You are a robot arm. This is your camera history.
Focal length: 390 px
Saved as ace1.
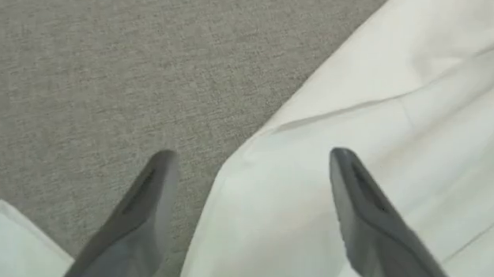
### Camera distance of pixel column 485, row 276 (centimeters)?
about 13.2 centimetres

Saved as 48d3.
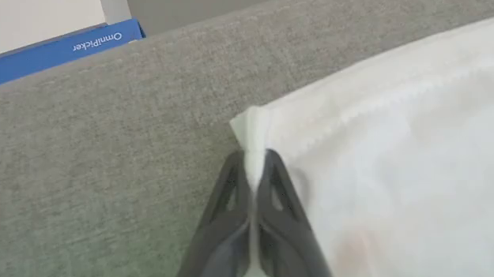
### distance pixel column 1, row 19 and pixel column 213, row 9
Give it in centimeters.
about 25.9 centimetres

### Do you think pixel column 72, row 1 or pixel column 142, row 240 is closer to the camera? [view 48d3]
pixel column 142, row 240

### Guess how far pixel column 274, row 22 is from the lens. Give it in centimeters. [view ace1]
about 18.7 centimetres

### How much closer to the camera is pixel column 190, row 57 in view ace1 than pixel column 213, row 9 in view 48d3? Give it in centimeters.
35.0 centimetres

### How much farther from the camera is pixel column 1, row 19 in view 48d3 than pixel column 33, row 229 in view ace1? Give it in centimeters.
21.1 centimetres

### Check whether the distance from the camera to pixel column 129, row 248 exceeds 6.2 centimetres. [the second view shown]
yes

